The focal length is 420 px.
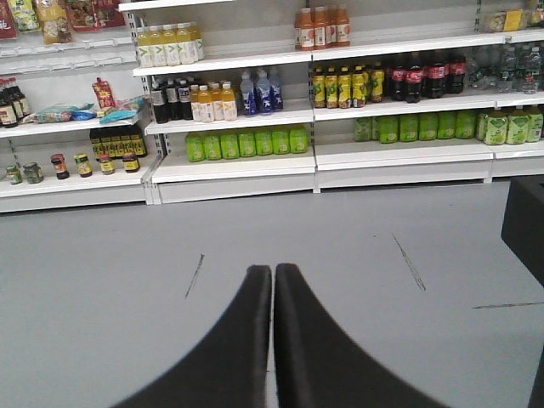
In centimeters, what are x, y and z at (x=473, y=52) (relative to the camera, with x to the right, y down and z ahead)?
(108.9, -74.7, 227.0)

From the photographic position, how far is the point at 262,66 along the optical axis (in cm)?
227.0

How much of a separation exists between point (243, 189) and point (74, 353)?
1.151m

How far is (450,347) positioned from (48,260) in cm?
168.2

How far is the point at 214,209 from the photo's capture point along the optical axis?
2.207 metres

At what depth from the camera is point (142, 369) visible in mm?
1303

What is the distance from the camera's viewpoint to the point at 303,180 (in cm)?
224.6

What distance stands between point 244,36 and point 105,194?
1145 mm

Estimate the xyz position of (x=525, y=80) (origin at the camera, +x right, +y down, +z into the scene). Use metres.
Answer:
(1.275, -0.554, 2.110)

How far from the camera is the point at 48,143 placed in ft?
8.447

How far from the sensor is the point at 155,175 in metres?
2.312

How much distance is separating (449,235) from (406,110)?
68.0 cm

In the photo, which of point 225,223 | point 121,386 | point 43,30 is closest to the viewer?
point 121,386

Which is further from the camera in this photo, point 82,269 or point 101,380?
point 82,269

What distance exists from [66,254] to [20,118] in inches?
36.01

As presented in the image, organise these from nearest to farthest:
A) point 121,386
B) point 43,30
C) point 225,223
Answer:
1. point 121,386
2. point 225,223
3. point 43,30

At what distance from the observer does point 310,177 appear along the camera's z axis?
223.4 centimetres

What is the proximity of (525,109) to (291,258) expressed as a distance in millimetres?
1472

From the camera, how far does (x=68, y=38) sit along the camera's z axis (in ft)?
7.544

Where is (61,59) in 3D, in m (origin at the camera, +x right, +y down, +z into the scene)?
(-1.163, -0.739, 2.368)

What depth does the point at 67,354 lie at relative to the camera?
4.563 feet

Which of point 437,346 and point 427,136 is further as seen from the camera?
point 427,136

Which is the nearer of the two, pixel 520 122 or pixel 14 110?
pixel 520 122
